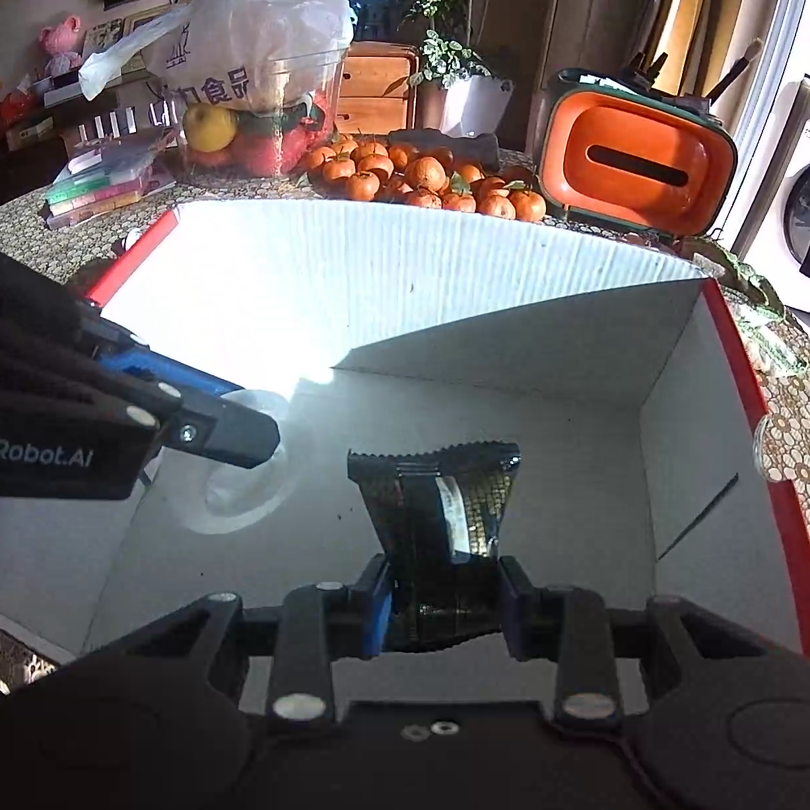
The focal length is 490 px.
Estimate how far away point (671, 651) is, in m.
0.068
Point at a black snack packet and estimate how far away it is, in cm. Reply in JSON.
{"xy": [437, 507], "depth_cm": 13.7}
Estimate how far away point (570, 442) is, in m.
0.274
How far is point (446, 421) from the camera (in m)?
0.274
